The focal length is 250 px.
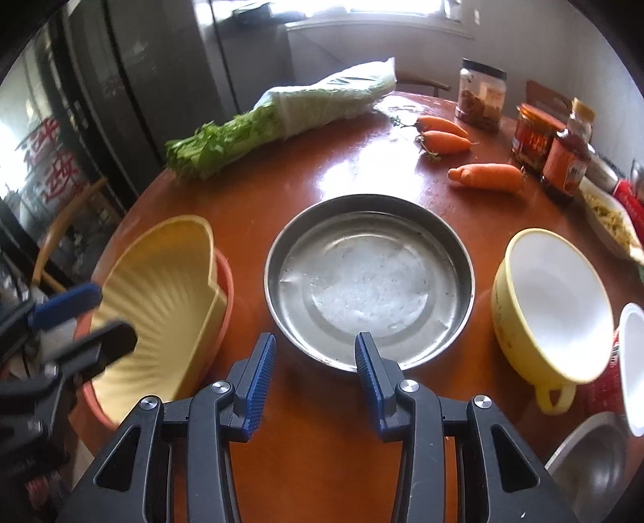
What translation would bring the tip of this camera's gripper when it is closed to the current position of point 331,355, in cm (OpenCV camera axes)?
(0.7, 1.0, 0.9)

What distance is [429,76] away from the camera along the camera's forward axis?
0.823 meters

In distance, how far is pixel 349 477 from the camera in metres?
0.101

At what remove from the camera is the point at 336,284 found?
16.9 centimetres

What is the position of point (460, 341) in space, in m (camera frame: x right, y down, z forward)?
(0.092, 0.043, 0.138)

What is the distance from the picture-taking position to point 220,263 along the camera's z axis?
15.5 centimetres

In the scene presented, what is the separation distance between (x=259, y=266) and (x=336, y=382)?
10.6cm

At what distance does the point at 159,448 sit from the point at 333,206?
7.20 inches

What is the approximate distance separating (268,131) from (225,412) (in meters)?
0.319

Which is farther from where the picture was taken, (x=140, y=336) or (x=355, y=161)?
(x=355, y=161)

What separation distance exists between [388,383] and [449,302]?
9.5 cm

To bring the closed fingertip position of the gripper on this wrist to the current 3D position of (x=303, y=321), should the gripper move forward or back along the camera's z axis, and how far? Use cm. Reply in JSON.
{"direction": "forward", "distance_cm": 2.4}

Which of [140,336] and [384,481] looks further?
[140,336]

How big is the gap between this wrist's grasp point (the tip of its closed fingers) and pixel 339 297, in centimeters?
4.3

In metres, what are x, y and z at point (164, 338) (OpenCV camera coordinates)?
(-0.111, 0.046, 0.151)

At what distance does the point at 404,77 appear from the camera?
853mm

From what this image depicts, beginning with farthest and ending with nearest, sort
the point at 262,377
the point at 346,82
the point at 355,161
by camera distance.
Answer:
the point at 346,82 > the point at 355,161 > the point at 262,377

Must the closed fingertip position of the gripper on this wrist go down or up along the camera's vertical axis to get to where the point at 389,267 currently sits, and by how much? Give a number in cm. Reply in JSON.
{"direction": "up", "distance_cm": 4.2}

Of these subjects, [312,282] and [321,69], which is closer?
[312,282]

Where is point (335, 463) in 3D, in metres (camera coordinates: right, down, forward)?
(0.010, 0.103, 0.107)

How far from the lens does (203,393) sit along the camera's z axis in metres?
0.072

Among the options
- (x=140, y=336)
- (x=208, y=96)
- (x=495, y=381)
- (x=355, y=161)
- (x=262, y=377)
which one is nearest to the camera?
(x=262, y=377)

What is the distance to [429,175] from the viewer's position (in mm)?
245

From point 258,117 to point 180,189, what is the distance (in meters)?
0.142

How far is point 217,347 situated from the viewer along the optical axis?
129 millimetres

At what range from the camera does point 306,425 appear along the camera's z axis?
0.401 ft

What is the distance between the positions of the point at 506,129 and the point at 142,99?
1.242m
